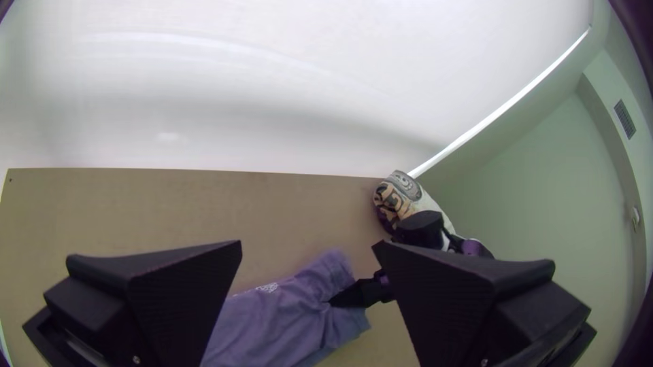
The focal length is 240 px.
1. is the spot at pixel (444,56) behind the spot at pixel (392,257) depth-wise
Yes.
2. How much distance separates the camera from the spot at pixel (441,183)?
The distance from the camera to the spot at pixel (441,183) is 1596 mm.
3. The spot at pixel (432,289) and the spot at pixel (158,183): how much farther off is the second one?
The spot at pixel (158,183) sits deeper in the scene than the spot at pixel (432,289), by 288 mm.
